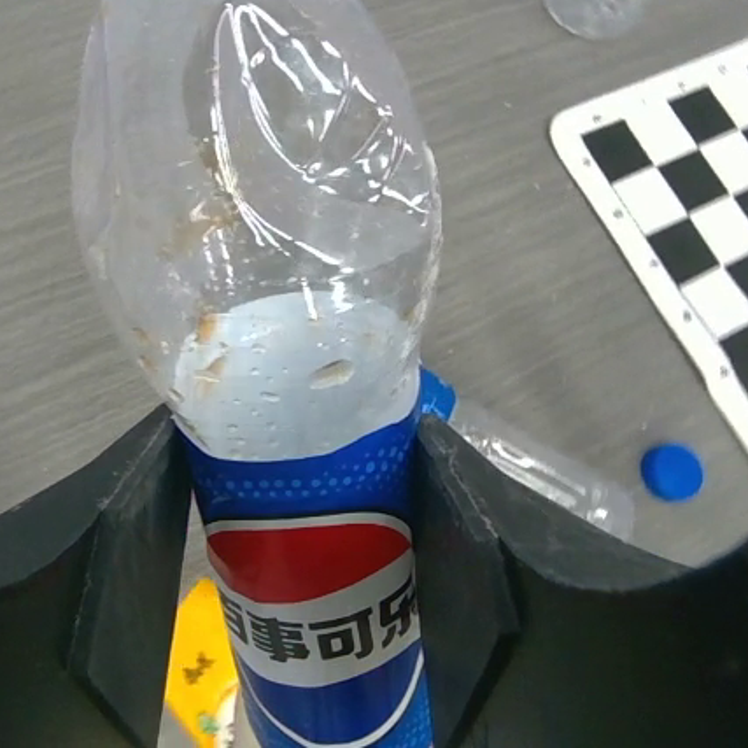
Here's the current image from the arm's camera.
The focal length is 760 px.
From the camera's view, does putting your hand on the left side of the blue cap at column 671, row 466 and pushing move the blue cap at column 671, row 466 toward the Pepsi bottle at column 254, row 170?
No
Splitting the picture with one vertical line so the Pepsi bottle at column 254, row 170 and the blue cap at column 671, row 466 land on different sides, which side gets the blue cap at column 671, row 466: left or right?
Right
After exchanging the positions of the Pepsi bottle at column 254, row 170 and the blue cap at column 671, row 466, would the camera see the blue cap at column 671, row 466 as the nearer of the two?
Yes
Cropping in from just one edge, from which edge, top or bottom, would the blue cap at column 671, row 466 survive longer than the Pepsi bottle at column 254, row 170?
Top
